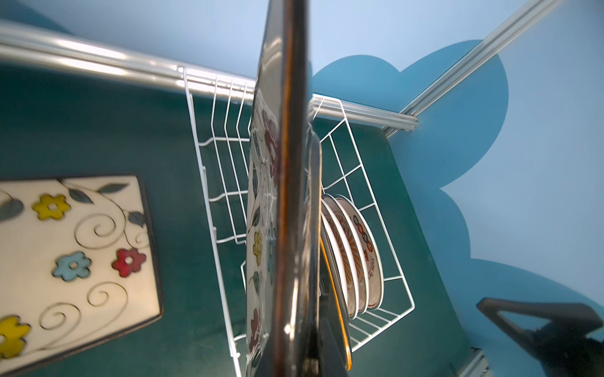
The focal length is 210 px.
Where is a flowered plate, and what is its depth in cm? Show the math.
Position in the image: (80, 293)
Edge pixels: (74, 178), (81, 348)
Size in the image = √((81 - 74)² + (348 - 178)²) = 170 px
Actual size ≈ 20.7 cm
Depth = focal length × actual size / size in the image = 210 × 20.7 / 170 = 25.6 cm
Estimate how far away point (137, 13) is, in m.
0.307
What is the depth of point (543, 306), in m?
0.195
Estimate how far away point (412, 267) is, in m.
0.607
